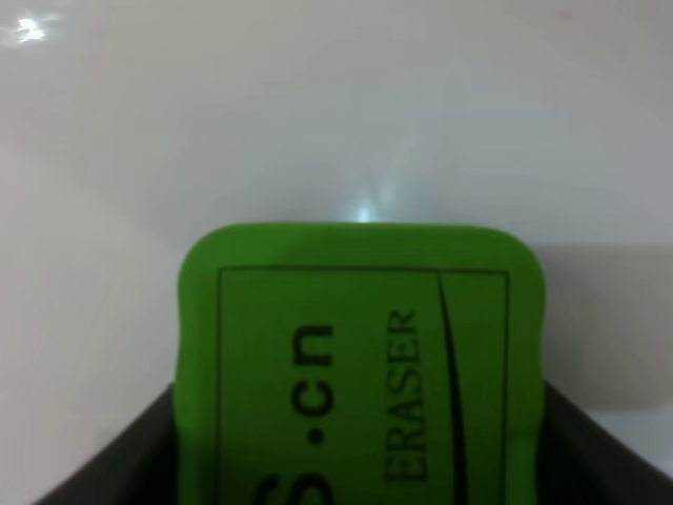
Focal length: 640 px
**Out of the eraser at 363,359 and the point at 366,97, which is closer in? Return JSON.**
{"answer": "eraser at 363,359"}

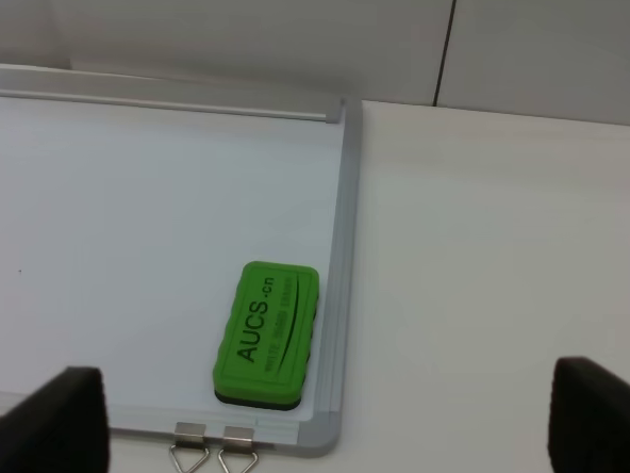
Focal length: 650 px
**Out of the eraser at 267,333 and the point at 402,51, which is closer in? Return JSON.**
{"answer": "eraser at 267,333"}

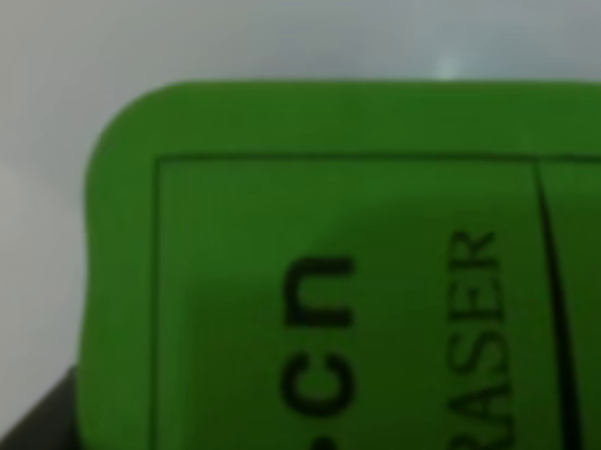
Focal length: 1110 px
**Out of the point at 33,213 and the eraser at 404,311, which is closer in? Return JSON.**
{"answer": "eraser at 404,311"}

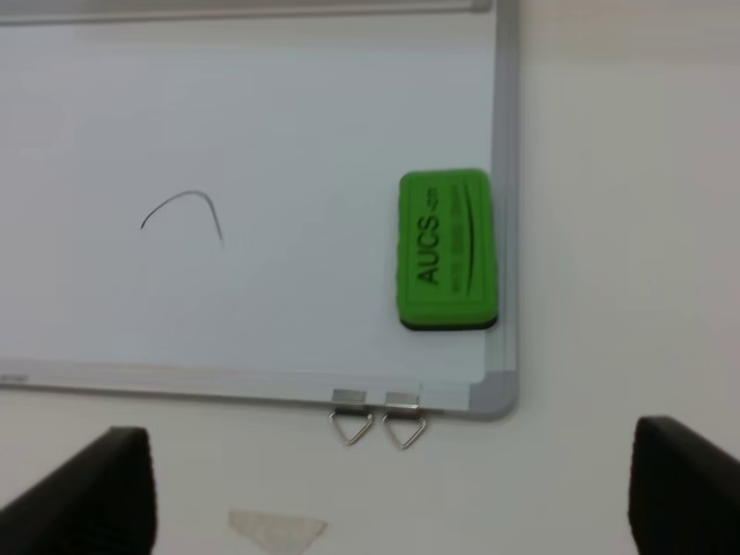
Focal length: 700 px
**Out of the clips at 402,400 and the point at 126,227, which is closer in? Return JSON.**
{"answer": "clips at 402,400"}

